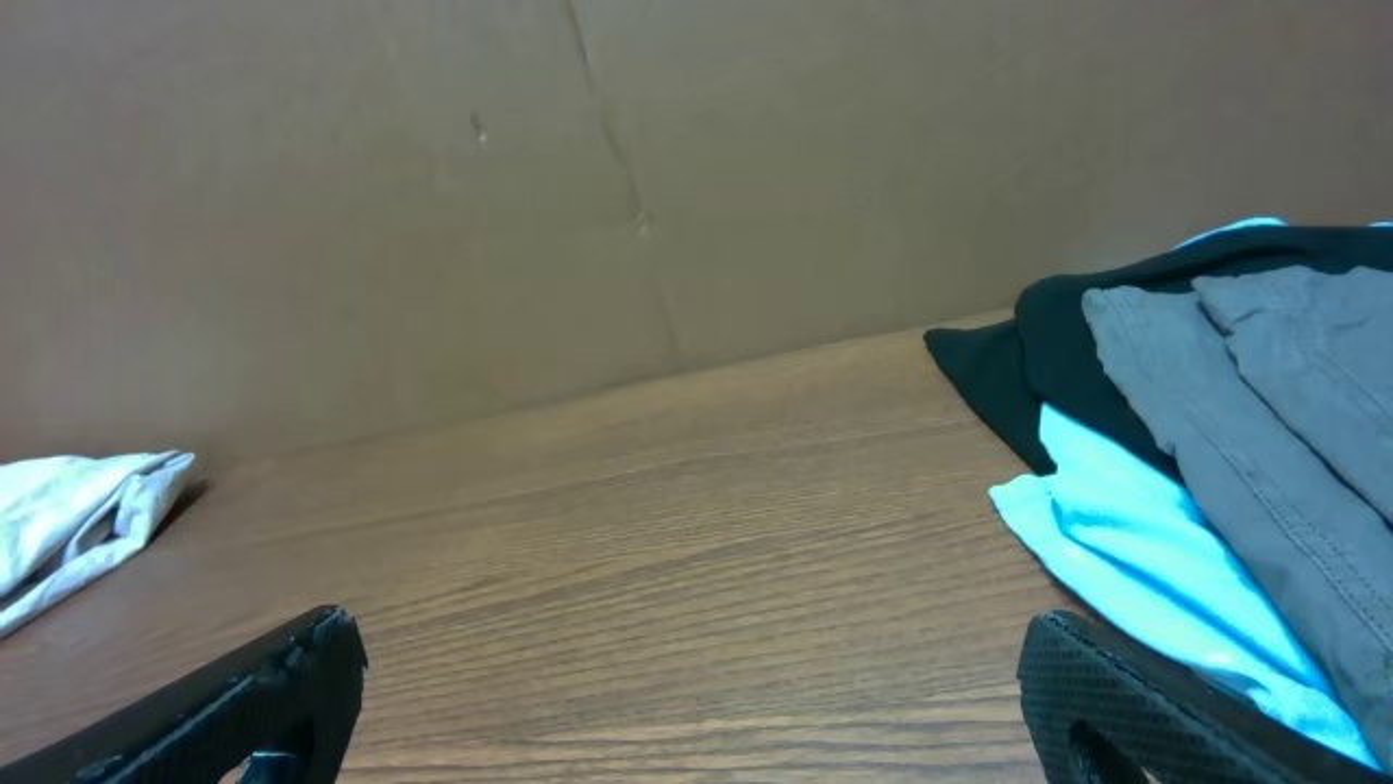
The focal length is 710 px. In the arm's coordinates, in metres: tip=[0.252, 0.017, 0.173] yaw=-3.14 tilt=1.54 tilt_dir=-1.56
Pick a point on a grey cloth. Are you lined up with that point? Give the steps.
Grey cloth: at (1302, 532)
Spot straight below the gripper: below the picture
Gap right in the picture ≈ 0.201 m
Gap up in the picture ≈ 0.148 m
Picture right, in the arm's axes = (cos(yaw), sin(yaw)) = (cos(-3.14), sin(-3.14)) = (-1.000, -0.002)
Picture up, in the arm's axes = (-sin(yaw), cos(yaw)) = (0.002, -1.000)
Move = gap right × picture right + gap up × picture up = 0.201 × (-1.000, -0.002) + 0.148 × (0.002, -1.000) = (-0.201, -0.148) m
Target = tip + move = (0.252, 0.017) + (-0.201, -0.148) = (0.051, -0.131) m
Distance to move = √((-0.201)² + (-0.148)²) = 0.250 m
Lined up (within 0.02 m)? 0.250 ≥ 0.02, so no
